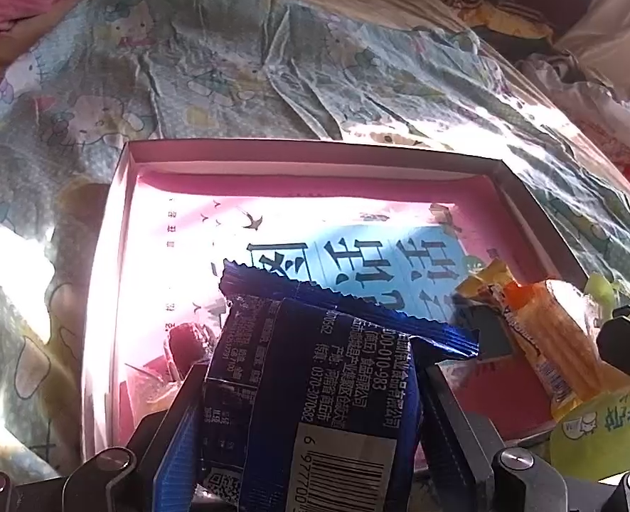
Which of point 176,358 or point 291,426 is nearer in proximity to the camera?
point 291,426

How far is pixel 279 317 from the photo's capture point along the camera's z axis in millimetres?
103

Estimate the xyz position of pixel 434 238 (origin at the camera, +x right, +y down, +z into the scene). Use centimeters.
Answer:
(8.5, -1.2, 30.4)

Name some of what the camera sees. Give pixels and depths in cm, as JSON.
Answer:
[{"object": "dark blue wrapper", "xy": [322, 400], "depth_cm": 9.1}, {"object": "bare blue-printed floor", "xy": [372, 251], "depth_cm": 28.2}, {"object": "pink box", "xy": [518, 208], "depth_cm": 33.2}]

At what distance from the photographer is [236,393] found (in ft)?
0.316

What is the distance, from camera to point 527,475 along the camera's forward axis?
0.068 metres

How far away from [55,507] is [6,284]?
0.164 m

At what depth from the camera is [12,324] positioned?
0.603 ft

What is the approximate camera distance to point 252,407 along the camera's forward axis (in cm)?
9.4

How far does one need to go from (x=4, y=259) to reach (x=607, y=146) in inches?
60.54

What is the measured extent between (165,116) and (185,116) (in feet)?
0.060

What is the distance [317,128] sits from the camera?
38.0cm

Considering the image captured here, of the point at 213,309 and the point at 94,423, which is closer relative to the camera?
the point at 94,423

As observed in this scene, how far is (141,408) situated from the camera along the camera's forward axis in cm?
15.0

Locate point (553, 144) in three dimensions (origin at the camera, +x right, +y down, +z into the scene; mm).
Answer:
(308, -146, 496)

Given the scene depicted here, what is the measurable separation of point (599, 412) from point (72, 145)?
1.220ft

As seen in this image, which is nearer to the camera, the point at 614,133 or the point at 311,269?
the point at 311,269

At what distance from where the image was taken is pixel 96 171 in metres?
0.278
